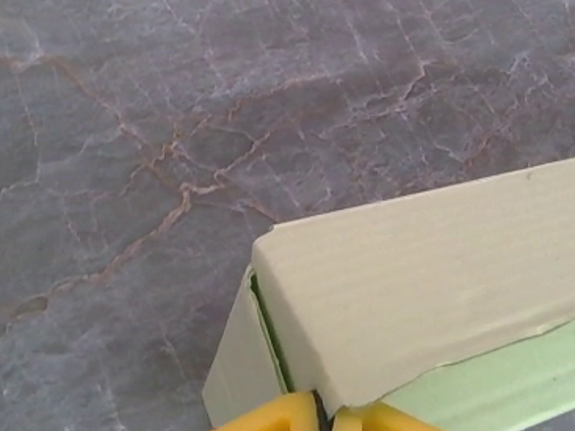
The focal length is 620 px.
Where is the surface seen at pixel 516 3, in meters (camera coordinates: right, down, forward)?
(0.100, -0.092, 0.261)

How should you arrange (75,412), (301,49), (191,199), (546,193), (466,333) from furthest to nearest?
(301,49), (191,199), (75,412), (546,193), (466,333)

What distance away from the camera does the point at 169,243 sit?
0.20 metres

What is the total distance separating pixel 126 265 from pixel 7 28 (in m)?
0.09

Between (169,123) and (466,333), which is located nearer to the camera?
(466,333)

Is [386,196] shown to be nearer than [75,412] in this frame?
No

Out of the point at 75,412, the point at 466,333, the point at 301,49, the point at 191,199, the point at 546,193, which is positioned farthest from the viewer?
the point at 301,49

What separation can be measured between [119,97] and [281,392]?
13.4 cm

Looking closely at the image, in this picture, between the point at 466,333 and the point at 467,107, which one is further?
the point at 467,107

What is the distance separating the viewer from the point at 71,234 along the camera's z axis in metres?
0.19

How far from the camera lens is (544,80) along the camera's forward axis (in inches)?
10.03

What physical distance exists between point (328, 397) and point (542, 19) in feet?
0.77

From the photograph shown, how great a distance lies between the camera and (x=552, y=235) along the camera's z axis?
10.8 centimetres

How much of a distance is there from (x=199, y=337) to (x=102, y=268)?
3.7 centimetres

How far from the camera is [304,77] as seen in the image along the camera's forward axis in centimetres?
22.7

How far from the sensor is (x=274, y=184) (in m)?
0.21

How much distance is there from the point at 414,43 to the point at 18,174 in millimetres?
153

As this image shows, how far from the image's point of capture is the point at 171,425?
0.619 feet

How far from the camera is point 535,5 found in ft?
0.86

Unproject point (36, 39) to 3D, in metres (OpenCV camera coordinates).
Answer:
(-0.083, -0.058, 0.205)

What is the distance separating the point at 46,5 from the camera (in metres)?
0.21

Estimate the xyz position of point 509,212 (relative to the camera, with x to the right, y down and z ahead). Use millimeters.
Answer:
(42, -1, 113)
